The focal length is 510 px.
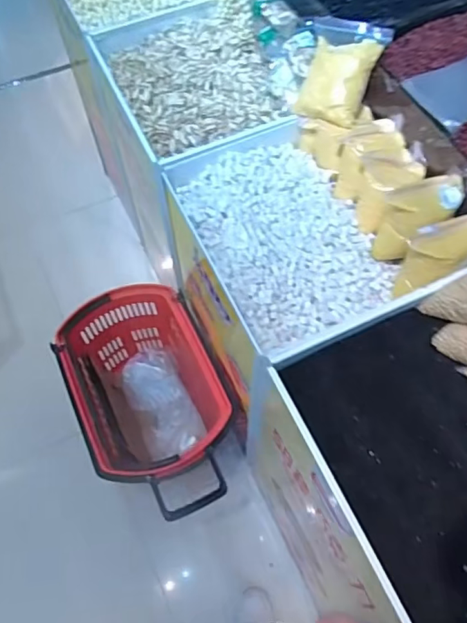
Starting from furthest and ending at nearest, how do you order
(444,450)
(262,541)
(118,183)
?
(118,183) > (262,541) > (444,450)

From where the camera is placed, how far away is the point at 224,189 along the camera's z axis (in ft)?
3.026

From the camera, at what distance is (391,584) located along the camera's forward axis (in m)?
0.608

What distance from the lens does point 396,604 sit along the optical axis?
596 mm

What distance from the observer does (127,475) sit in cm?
107.2

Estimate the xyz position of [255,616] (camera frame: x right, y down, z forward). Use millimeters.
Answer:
(53, 738, 1223)

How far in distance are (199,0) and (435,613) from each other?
1191mm

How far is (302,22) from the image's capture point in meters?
0.996

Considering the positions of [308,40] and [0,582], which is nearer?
[308,40]

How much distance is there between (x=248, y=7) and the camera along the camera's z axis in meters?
1.062

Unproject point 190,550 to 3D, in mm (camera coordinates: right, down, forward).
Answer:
(-117, 648, 1372)

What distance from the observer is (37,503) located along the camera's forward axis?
148.8 centimetres

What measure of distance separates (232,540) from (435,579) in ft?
2.717

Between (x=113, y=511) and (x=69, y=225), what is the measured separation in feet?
3.109

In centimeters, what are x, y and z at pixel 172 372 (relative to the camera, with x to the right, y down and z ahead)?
(-17.9, 17.7, 148.2)

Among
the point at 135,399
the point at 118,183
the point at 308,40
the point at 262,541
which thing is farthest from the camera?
the point at 118,183

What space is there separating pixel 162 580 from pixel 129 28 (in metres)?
1.359

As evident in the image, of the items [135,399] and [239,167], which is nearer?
[239,167]

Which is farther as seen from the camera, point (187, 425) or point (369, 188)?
point (187, 425)

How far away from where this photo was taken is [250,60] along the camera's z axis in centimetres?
105.4

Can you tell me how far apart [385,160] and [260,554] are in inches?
40.56

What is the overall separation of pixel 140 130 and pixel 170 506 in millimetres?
751

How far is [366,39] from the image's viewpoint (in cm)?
89.4
